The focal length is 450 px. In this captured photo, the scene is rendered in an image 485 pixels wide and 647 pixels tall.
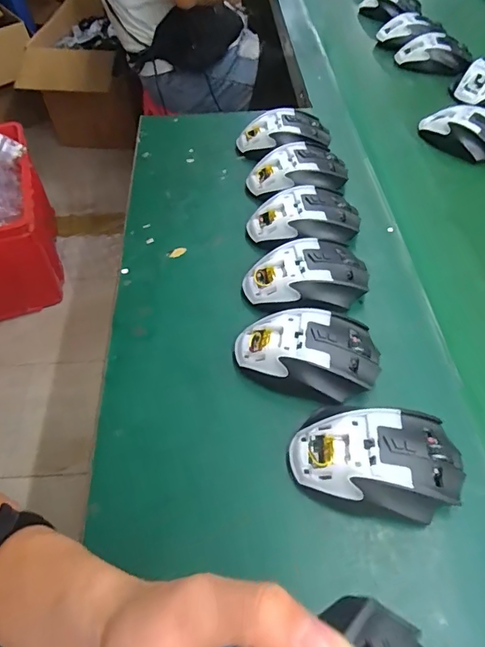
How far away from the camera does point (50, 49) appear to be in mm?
1509

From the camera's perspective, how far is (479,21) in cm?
96.3

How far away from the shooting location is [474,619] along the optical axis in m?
0.301

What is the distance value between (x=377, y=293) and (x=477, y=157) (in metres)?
0.279

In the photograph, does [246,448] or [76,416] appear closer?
[246,448]

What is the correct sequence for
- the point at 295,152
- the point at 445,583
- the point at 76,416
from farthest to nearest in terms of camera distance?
the point at 76,416
the point at 295,152
the point at 445,583

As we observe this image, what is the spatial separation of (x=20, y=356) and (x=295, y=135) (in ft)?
3.502

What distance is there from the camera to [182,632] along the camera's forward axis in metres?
0.176

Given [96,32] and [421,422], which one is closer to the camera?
[421,422]

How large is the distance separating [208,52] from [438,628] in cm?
104.2

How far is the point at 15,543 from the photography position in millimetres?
259

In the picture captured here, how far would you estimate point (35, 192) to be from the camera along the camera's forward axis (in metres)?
1.269

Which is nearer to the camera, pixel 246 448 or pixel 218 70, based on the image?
pixel 246 448

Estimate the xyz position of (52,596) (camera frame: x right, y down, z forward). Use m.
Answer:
(-0.091, 0.127, 0.223)

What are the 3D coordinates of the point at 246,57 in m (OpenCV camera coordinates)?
(0.008, -0.625, 0.986)

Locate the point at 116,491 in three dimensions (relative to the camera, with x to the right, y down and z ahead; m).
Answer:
(-0.090, 0.117, 0.327)

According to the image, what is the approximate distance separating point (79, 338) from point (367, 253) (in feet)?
3.438

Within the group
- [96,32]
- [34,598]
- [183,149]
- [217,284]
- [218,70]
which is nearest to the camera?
[34,598]

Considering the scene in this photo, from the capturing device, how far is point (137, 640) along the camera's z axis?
182 millimetres

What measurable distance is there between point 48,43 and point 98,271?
91.9 cm

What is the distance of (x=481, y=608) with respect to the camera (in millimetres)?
305

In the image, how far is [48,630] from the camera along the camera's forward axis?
0.221 meters
